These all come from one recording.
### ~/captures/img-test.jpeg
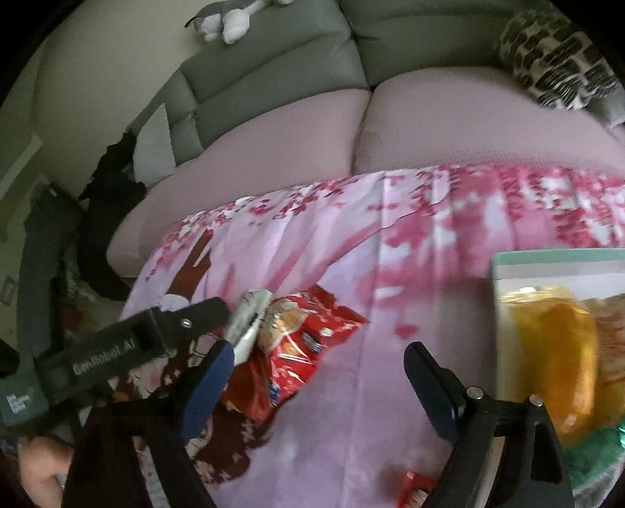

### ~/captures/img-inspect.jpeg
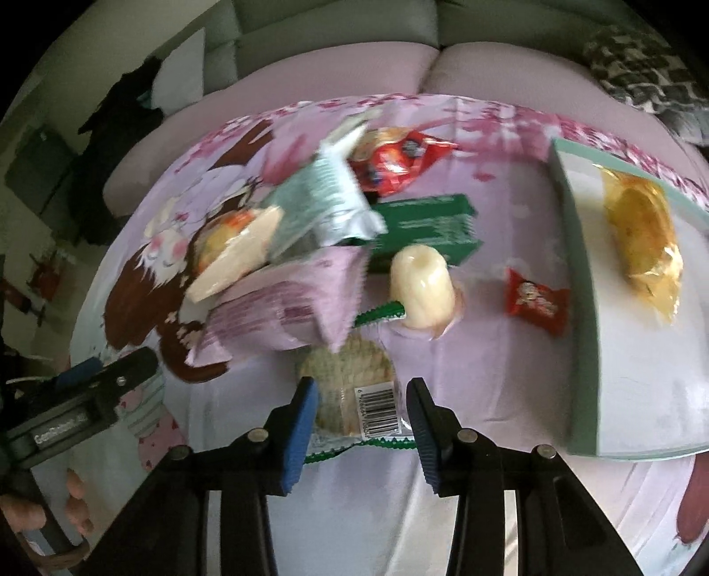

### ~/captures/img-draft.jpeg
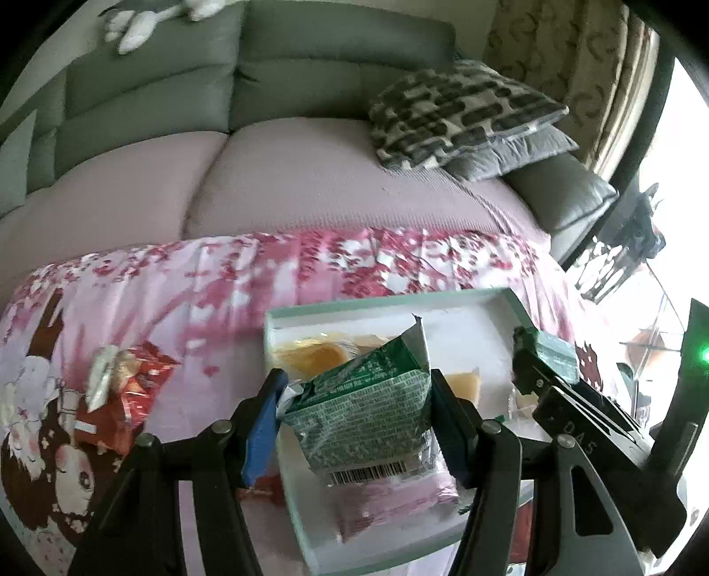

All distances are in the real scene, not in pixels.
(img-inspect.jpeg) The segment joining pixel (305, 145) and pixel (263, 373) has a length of 231 mm.
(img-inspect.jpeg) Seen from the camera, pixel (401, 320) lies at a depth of 144 mm.
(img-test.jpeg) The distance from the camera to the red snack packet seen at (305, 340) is 143 mm.
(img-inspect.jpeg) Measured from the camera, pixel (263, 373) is 157 mm away.
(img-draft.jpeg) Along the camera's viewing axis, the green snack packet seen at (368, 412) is 95 mm out.
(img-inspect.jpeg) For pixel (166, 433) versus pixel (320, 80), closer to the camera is pixel (166, 433).
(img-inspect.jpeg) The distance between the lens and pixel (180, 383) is 167 mm.
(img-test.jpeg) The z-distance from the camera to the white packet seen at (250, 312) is 150 mm.
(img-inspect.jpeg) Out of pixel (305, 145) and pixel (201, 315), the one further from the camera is pixel (305, 145).
